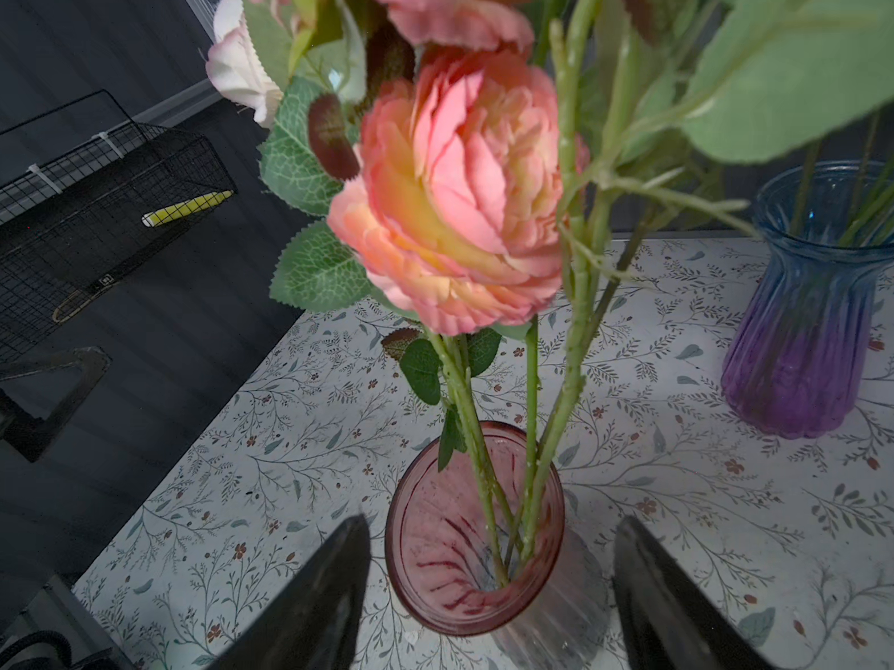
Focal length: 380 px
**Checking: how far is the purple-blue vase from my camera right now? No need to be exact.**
0.32 metres.

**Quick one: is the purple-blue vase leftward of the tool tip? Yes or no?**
No.

